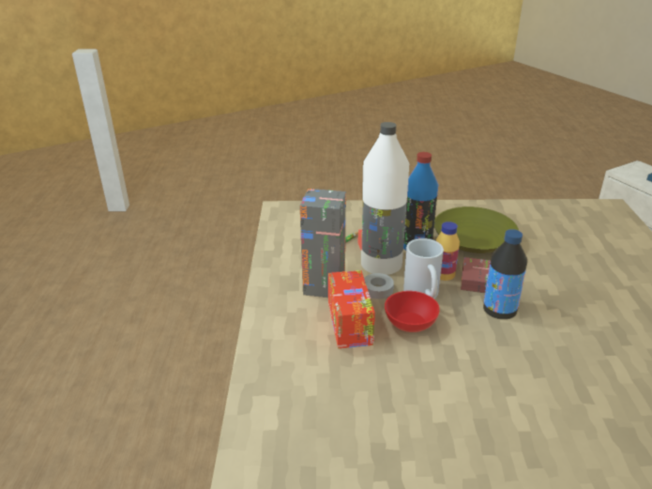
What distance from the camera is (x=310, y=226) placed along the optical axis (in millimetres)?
1093

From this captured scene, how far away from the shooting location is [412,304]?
1.128 metres

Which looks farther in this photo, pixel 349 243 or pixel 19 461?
pixel 19 461

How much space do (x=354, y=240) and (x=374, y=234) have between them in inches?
6.56

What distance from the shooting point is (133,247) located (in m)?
2.698

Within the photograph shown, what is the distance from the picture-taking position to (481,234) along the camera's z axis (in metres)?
1.365

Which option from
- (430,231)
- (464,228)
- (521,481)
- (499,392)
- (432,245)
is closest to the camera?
(521,481)

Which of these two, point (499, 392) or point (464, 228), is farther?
point (464, 228)

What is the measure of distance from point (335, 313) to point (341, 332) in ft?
0.124

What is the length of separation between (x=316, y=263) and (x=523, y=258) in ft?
1.240

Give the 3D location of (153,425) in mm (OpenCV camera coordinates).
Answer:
(-526, 552, 1832)

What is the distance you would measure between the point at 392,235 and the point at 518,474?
517mm

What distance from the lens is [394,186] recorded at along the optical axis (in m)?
1.131

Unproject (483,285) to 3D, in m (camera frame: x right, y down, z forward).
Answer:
(0.312, 0.082, 1.171)

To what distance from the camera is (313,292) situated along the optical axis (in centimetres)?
117.2

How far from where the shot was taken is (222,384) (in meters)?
1.974

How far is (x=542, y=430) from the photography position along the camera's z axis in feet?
2.914
